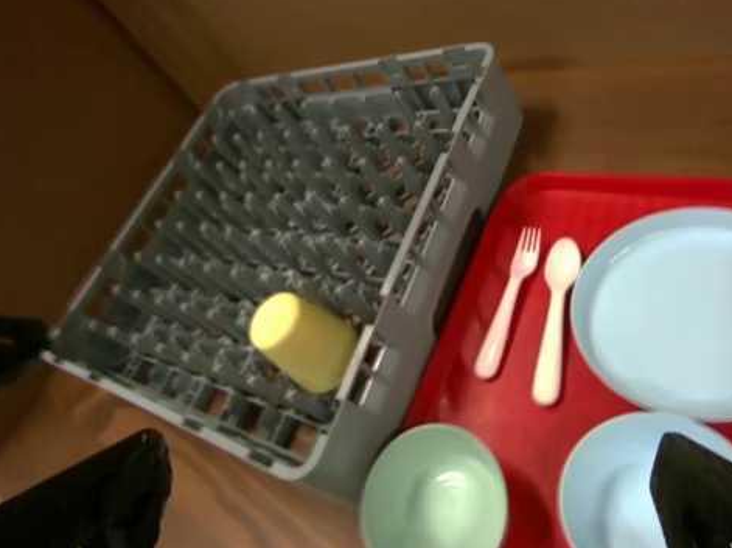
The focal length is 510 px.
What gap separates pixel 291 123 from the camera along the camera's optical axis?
0.750 metres

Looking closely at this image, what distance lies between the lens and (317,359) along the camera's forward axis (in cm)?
45.1

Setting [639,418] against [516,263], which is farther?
[516,263]

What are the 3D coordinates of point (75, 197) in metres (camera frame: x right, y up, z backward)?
(-0.445, 0.118, -0.814)

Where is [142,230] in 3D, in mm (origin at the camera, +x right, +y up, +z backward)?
(-323, 64, -763)

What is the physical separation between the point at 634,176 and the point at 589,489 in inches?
11.36

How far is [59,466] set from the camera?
0.703 meters

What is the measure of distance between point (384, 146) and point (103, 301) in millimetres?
441

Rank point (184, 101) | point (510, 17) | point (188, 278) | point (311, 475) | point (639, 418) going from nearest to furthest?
point (639, 418) → point (311, 475) → point (510, 17) → point (188, 278) → point (184, 101)

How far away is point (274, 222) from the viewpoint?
0.700 meters

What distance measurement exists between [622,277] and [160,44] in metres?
0.816

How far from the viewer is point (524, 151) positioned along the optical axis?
1.855ft

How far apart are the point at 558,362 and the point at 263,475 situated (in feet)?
1.036

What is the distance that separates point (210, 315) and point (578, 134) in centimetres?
49.1

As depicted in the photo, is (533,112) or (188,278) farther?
(188,278)

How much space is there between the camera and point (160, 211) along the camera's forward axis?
0.776 meters

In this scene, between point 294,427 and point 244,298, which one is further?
point 244,298

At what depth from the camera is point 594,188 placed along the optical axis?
48.4 cm

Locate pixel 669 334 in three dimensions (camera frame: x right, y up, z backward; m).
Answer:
(0.243, -0.049, -0.383)

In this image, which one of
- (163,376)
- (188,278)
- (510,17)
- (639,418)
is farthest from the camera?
(188,278)

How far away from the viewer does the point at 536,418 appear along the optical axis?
408 mm

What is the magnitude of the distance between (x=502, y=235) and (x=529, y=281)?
0.065m

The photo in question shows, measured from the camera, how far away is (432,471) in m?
0.421
